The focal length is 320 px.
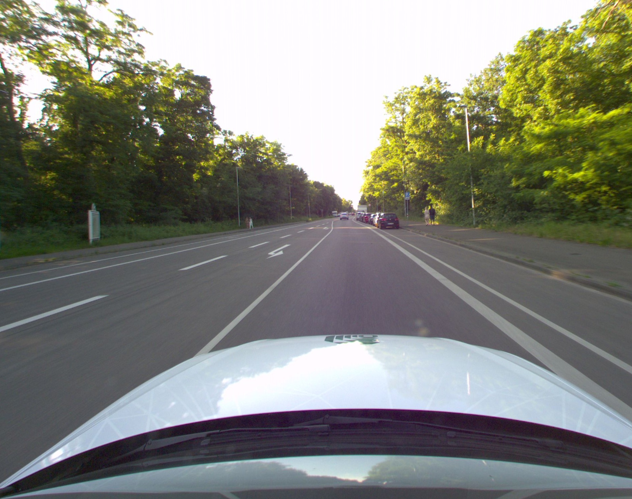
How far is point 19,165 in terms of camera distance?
89.8 feet

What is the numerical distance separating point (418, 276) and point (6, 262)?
63.5 ft

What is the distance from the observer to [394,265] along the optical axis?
9182 millimetres

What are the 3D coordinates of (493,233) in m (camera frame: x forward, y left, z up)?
(16.27, -9.42, 0.82)

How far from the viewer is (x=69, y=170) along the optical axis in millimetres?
28763

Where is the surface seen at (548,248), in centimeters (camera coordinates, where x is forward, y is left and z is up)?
(1017, -779, 3)

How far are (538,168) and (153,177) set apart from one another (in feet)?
120

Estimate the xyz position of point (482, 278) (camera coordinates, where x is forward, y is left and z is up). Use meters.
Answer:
(7.08, -3.77, -0.65)

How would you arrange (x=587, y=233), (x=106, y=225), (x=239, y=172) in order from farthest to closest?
1. (x=239, y=172)
2. (x=106, y=225)
3. (x=587, y=233)

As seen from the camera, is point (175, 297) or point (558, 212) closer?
point (175, 297)

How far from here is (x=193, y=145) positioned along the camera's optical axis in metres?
39.0

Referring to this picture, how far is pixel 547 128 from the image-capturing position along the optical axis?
16931 mm

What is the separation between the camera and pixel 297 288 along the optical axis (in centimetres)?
679

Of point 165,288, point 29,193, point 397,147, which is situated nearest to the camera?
point 165,288

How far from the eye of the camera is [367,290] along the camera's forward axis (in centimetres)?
636

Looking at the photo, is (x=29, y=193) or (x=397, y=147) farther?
(x=397, y=147)

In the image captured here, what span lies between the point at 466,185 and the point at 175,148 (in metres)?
31.3

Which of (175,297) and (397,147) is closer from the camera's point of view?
(175,297)

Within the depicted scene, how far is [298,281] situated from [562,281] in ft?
19.0

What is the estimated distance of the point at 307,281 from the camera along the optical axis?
7.43 meters

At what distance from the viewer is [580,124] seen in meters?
14.0

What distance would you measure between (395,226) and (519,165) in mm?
13181

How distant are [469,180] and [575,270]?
53.6 ft
